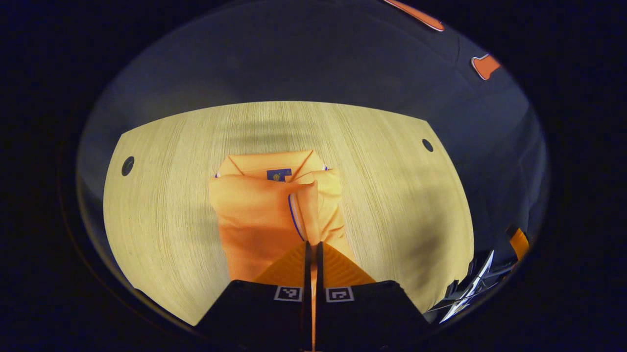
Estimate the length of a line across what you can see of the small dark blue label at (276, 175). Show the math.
Physical span ≈ 4.1 cm
Edges: (267, 176), (291, 174)
Span in pixels = √((291 − 267)² + (176 − 174)²) = 24 px
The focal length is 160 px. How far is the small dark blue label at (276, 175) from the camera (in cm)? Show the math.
Distance = focal length × physical span ÷ span in pixels = 160 × 4.1 ÷ 24 = 27.3 cm
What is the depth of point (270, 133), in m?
0.29
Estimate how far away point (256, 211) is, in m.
0.21
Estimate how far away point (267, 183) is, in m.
0.23
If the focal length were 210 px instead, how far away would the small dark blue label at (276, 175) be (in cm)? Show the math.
Distance = focal length × physical span ÷ span in pixels = 210 × 4.1 ÷ 24 = 35.9 cm
